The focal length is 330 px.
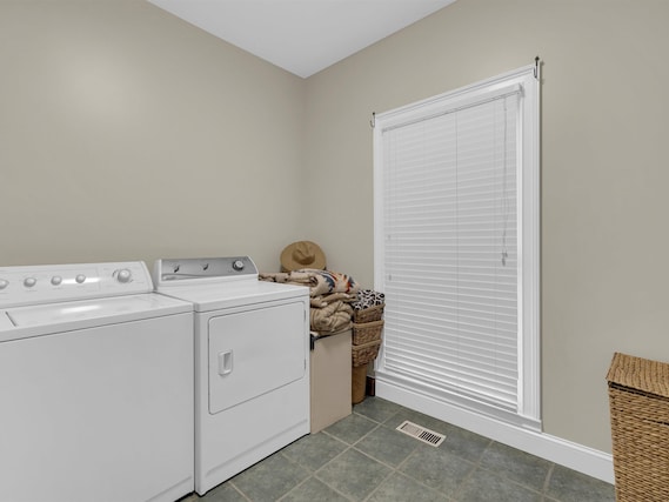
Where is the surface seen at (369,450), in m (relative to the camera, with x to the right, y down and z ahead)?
(0.20, 1.10, 1.82)

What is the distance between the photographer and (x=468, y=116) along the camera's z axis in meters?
1.97

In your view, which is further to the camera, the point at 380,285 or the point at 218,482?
the point at 380,285

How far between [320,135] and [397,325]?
1707mm

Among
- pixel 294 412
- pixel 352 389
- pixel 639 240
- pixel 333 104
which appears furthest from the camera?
pixel 333 104

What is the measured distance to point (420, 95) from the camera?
2.21m

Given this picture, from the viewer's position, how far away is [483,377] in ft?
6.37

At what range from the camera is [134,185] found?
2.11 meters

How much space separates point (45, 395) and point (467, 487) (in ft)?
5.75

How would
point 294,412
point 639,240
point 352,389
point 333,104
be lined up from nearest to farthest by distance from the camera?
point 639,240 → point 294,412 → point 352,389 → point 333,104

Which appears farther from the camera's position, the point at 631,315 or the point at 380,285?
the point at 380,285

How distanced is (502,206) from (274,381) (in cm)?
160

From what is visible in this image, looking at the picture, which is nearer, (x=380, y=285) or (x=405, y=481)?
(x=405, y=481)

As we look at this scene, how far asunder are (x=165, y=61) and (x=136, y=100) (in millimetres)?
349

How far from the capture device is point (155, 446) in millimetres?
1438

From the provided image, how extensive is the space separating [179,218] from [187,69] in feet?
3.34

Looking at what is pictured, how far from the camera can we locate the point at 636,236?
1.45 meters

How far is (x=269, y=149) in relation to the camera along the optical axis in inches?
110

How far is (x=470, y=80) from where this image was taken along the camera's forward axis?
1.96 meters

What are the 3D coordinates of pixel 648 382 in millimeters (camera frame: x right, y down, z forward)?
(1199, 502, 1221)

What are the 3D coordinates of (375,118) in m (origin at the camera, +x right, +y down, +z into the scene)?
(0.31, -0.98, 2.45)

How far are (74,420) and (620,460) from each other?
2.07 metres

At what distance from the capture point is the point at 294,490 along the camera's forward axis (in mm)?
1546
